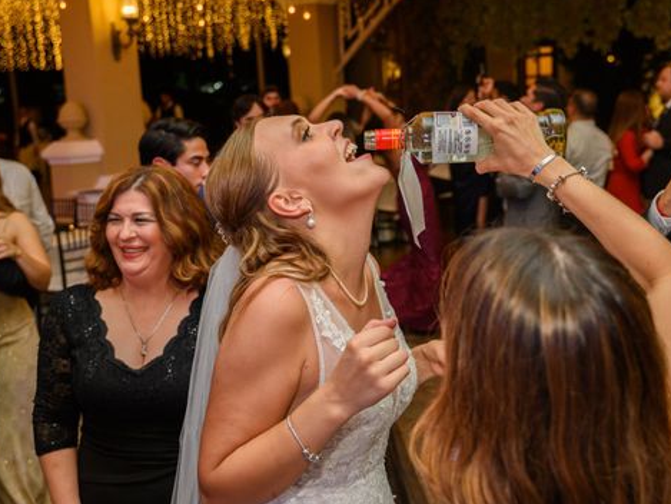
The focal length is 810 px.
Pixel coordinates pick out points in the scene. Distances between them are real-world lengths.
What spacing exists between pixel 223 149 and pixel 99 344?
595 mm

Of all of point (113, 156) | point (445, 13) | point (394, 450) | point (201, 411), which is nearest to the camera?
point (201, 411)

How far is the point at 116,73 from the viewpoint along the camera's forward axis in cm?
784

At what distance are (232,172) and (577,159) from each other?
350cm

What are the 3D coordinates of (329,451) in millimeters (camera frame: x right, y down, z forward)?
(-11, 386, 1575)

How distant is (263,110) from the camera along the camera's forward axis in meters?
4.78

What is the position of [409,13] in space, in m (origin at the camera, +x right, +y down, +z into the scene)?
(0.98, -3.14, 10.75)

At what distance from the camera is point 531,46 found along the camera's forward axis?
9.65m

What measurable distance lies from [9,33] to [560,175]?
381 inches

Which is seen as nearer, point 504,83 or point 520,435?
point 520,435

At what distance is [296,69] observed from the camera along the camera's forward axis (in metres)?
11.0

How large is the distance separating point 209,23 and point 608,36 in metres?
4.90

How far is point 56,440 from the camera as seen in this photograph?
77.2 inches

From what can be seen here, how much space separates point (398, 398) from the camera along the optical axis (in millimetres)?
1625

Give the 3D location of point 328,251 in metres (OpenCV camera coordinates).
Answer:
(-0.01, 0.00, 1.63)

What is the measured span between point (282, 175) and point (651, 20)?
8386 millimetres

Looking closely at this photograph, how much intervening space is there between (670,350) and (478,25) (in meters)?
9.53

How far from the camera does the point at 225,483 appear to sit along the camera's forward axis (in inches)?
54.2

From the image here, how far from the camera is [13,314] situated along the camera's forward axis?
313 cm

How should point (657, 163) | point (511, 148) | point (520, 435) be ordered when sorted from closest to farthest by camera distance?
point (520, 435)
point (511, 148)
point (657, 163)

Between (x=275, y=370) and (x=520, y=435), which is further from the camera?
(x=275, y=370)

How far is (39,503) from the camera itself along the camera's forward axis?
322cm
